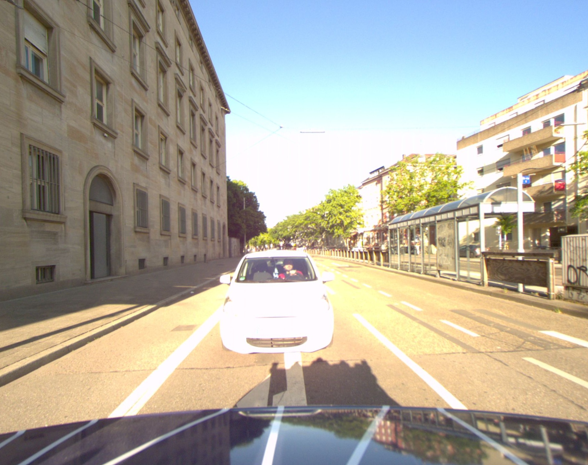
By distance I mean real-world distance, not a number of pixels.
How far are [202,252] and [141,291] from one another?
1745 centimetres

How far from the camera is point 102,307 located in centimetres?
815

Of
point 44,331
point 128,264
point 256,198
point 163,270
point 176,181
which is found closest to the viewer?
point 44,331

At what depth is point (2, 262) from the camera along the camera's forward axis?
7882 mm

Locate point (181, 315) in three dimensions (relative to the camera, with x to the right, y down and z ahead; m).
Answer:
(-2.94, 2.15, 7.83)

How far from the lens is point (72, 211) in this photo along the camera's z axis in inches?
421

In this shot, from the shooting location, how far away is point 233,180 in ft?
201

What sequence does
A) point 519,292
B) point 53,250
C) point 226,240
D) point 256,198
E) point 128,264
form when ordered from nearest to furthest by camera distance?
point 519,292, point 53,250, point 128,264, point 226,240, point 256,198

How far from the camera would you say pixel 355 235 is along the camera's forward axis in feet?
250

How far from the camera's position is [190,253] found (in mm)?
24333

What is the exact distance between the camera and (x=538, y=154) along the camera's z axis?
34247 mm

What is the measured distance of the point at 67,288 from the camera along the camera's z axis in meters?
10.2

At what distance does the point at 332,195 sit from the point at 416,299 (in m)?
59.2

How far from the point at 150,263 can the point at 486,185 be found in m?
40.2

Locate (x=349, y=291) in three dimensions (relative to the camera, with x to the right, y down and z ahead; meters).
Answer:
(1.91, 2.11, 11.02)

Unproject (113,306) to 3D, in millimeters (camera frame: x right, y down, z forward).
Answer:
(-5096, 2073, 8393)

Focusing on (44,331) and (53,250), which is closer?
(44,331)

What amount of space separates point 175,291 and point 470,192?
139ft

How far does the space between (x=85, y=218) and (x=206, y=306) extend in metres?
6.37

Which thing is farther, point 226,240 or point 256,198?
point 256,198

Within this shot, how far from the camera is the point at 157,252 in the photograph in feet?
58.5

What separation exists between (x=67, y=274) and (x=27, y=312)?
3319mm
